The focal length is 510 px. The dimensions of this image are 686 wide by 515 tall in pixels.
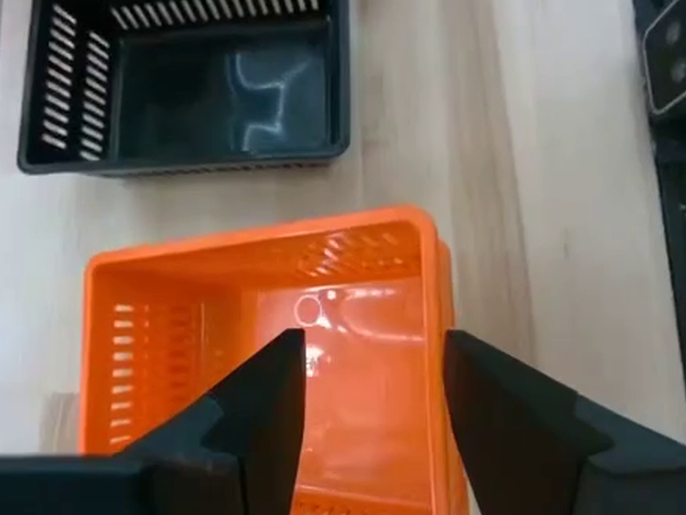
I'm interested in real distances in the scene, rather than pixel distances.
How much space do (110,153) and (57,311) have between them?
94 millimetres

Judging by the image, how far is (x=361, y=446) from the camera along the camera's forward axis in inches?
9.61

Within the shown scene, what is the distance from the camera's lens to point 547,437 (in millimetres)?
65

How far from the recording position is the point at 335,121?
0.797ft

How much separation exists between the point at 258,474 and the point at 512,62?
272 millimetres

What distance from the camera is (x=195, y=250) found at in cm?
20.2

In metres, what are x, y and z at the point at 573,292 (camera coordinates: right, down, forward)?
(0.116, 0.018, 0.257)

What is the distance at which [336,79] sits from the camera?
249 millimetres

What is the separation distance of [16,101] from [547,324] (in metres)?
0.33

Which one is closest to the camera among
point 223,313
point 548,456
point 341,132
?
point 548,456

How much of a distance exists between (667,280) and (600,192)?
54mm

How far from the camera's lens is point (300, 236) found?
0.19m

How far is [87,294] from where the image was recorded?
0.694ft

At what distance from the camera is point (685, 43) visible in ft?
0.74

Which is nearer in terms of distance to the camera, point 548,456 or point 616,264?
point 548,456

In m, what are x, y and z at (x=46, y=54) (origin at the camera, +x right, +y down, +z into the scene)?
(-0.150, -0.103, 0.252)

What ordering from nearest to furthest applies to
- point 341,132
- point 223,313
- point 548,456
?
point 548,456 < point 341,132 < point 223,313

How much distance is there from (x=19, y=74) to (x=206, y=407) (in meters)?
0.32

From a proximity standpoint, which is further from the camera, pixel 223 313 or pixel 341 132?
pixel 223 313

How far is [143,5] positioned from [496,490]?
29.6 centimetres

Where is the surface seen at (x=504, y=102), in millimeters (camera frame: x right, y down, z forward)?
(87, -83, 275)

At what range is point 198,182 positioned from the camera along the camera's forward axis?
0.930 feet
